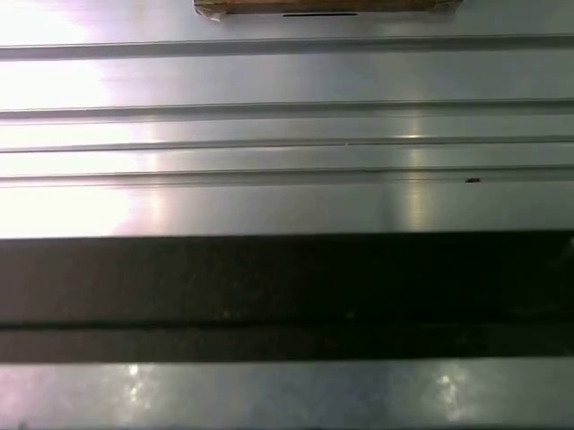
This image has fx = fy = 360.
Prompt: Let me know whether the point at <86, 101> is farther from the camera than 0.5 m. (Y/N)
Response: N

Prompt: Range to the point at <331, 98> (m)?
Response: 0.212 m or so.

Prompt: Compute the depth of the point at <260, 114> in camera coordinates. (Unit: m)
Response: 0.214 m from the camera.

